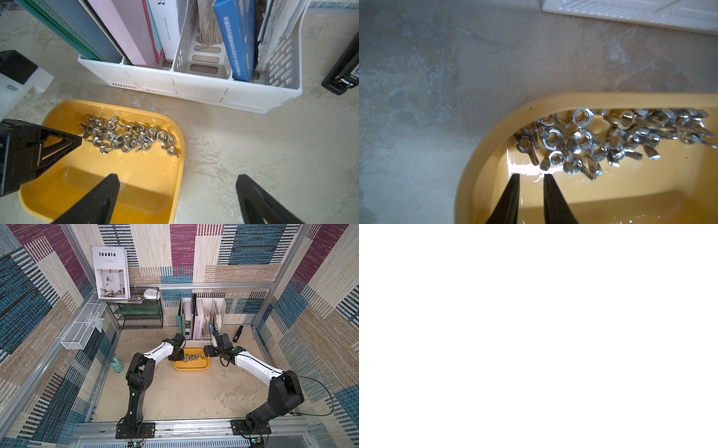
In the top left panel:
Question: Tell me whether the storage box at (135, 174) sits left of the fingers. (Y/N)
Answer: Y

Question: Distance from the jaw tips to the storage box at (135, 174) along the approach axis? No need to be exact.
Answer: around 4 inches

